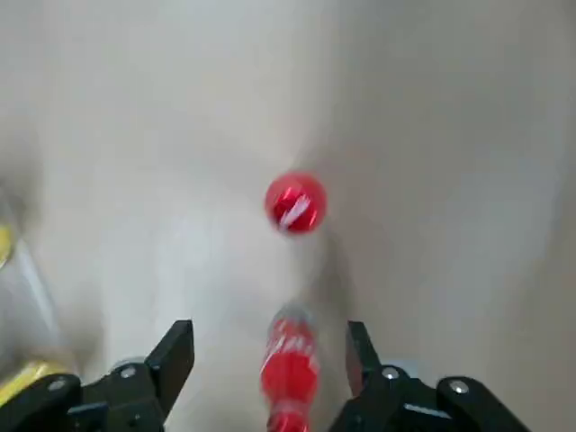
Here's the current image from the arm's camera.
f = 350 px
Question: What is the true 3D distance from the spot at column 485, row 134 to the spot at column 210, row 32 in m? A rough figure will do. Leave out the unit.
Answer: 0.32

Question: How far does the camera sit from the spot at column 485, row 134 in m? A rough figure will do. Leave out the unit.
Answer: 0.37

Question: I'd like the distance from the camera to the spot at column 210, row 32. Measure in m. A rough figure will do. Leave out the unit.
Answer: 0.37

